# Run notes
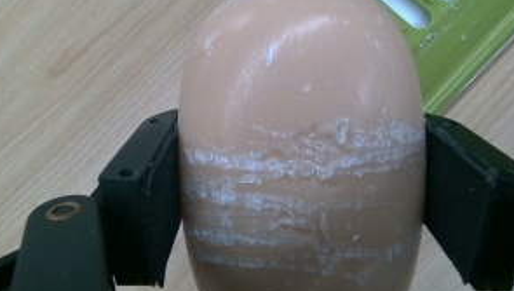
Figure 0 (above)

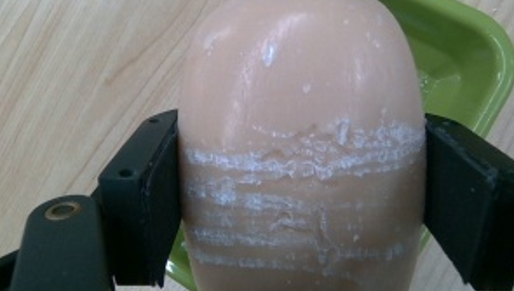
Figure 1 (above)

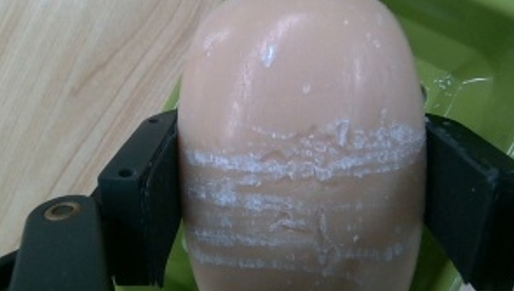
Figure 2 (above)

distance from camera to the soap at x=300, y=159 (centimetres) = 6.9
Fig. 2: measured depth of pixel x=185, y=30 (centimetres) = 14.7
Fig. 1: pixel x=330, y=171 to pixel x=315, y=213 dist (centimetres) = 0.8
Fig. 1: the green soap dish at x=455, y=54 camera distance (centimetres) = 13.5
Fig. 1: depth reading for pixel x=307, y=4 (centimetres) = 7.4
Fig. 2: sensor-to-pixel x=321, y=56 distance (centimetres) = 6.9
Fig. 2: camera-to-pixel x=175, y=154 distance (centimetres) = 8.1
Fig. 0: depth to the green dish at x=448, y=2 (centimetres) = 16.4
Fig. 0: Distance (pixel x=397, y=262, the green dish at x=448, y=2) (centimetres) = 13.6
